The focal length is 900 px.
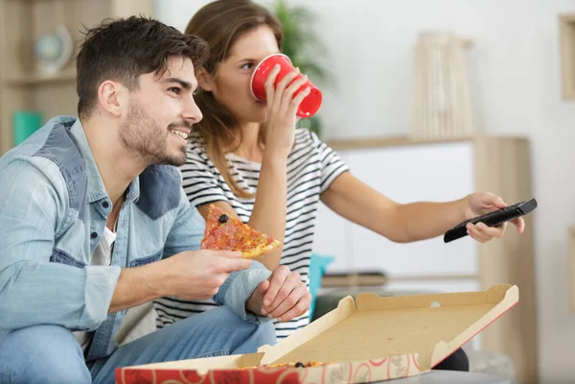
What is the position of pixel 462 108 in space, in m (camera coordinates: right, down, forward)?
(0.66, -0.31, 3.42)

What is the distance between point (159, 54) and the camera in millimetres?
1588

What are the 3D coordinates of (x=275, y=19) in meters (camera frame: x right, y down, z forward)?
(-0.03, -0.39, 2.07)

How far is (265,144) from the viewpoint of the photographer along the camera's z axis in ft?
6.43

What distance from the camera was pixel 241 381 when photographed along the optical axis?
1111 millimetres

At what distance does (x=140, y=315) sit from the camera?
2182mm

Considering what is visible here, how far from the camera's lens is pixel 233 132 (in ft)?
6.80

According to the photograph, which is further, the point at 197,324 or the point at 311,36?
the point at 311,36

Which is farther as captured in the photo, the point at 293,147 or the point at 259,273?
the point at 293,147

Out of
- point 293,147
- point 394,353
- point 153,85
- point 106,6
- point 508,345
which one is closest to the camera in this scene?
point 394,353

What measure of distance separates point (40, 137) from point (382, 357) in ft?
2.28

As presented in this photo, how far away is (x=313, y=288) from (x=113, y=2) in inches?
82.3

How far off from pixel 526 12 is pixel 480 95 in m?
0.36

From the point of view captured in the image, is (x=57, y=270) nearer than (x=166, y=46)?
Yes

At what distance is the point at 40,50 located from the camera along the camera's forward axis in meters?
4.14

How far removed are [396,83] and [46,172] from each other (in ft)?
8.17

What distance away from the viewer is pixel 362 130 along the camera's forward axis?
3.77 meters

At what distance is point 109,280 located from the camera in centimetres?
132

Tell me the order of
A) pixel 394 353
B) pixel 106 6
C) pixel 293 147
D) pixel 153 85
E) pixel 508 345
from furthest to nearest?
1. pixel 106 6
2. pixel 508 345
3. pixel 293 147
4. pixel 153 85
5. pixel 394 353

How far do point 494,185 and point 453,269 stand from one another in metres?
0.34

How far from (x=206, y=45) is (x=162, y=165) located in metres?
0.25

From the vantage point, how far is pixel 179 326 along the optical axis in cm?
164

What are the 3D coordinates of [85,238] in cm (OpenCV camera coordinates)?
(-34, 8, 153)
